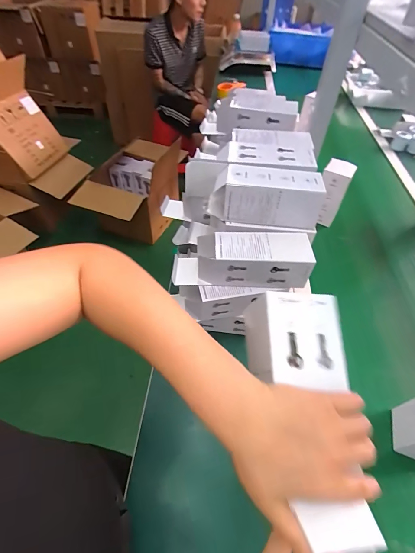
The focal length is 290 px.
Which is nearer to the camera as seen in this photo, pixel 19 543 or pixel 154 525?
pixel 19 543

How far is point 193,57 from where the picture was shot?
198.2 centimetres

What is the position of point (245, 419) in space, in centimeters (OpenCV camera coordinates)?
(2.7, 10.1, 20.6)

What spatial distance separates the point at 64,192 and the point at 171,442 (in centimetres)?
165.3

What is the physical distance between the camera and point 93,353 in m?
1.02

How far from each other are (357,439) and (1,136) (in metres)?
2.07

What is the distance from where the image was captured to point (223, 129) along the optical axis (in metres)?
0.76

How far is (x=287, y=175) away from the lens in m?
0.51

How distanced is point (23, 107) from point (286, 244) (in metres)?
1.88

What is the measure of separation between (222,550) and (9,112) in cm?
204.1

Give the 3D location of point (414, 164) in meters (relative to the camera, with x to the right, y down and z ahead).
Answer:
(0.877, -0.475, 1.232)

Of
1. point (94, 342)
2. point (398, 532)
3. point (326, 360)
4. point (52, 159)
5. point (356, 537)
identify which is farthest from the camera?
point (52, 159)

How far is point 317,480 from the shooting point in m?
0.20

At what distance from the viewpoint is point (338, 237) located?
86.7 centimetres

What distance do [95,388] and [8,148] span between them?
1.48 metres

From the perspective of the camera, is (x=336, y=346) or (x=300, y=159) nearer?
(x=336, y=346)

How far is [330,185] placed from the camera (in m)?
0.81

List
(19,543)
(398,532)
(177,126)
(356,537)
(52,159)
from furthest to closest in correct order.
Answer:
(177,126) > (52,159) > (398,532) > (356,537) > (19,543)

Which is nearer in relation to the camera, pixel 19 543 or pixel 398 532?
pixel 19 543

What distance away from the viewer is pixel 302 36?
7.018 ft

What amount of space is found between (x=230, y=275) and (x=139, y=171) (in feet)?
5.09

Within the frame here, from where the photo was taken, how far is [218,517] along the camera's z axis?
45.9cm

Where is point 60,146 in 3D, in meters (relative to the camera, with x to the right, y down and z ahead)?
(-0.921, -0.815, 1.830)
